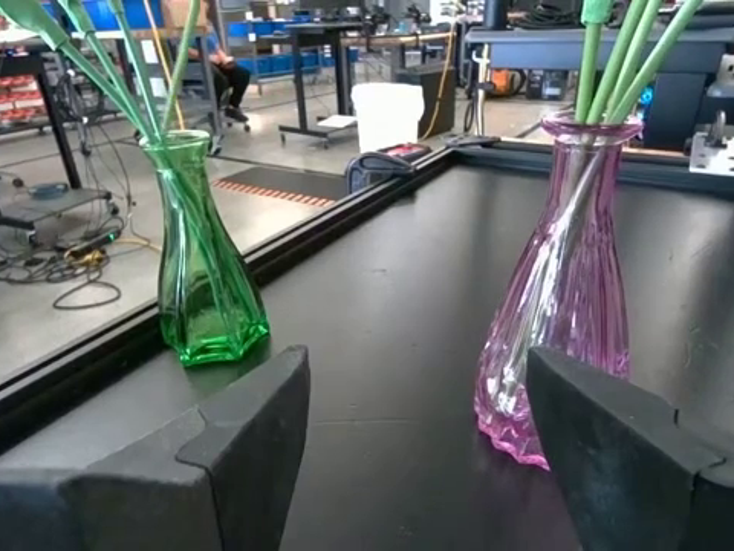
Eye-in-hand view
depth from camera for the pink vase at 563,311
Answer in centimeters. Just the number.
Answer: 19.2
Would the gripper have to move left or right to meet the pink vase at 563,311?
Answer: right
which way to nudge the arm for the green vase at 213,314, left or right
Answer: left
How far ahead of the fingertips, along the gripper's axis, is the green vase at 213,314? Answer in centimeters. Just the number.
Answer: 17.0
